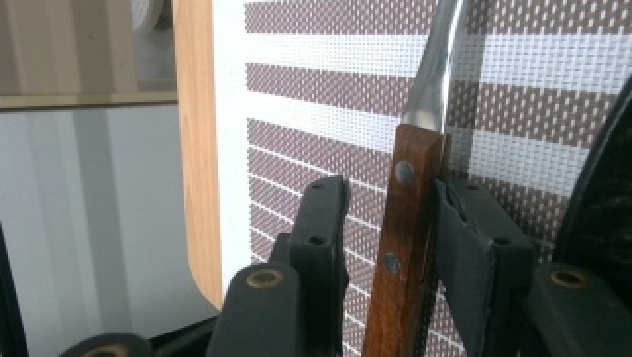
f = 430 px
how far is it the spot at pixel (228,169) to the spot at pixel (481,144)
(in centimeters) Around 13.3cm.
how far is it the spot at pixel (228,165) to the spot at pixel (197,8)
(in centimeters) Around 10.3cm.
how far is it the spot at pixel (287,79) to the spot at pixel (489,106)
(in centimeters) Around 8.3cm.
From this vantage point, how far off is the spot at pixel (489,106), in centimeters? The spot at pixel (489,106) sits about 10.0cm away.
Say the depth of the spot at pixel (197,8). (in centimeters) Around 24.9cm.
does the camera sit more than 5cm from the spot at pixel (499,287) yes
